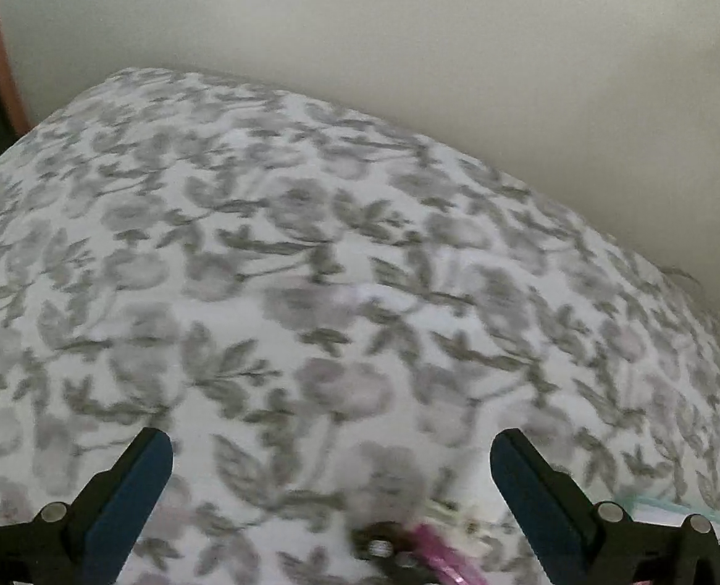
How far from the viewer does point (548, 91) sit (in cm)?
36.1

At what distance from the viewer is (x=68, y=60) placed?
58.6 cm

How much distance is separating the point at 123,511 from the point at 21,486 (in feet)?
0.788

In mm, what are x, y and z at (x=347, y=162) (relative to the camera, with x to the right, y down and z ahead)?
(-12, -142, 398)

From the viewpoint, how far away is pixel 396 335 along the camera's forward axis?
28.9 centimetres

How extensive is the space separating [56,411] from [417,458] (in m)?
0.273

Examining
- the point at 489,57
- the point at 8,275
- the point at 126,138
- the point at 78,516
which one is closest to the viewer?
the point at 78,516

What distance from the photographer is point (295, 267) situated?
0.312 m

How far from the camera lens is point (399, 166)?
1.334 feet

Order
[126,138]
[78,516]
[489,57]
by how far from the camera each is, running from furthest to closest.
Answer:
[126,138]
[489,57]
[78,516]

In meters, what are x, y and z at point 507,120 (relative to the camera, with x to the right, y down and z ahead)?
(0.183, -0.213, 0.409)

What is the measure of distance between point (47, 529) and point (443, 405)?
25.2 cm

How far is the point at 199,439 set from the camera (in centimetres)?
22.4

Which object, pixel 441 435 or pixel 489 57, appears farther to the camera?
pixel 489 57

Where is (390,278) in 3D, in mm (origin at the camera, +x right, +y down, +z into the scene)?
(26, -12, 319)

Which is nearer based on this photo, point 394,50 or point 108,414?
point 108,414

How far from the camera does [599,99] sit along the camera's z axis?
334 mm

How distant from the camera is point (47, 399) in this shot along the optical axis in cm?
21.2

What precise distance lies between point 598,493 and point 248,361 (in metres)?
0.303

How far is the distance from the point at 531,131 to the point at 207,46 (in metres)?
0.494

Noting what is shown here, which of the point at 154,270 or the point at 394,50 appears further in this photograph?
the point at 394,50

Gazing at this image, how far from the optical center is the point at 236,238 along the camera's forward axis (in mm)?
322

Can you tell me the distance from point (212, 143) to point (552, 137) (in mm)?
406
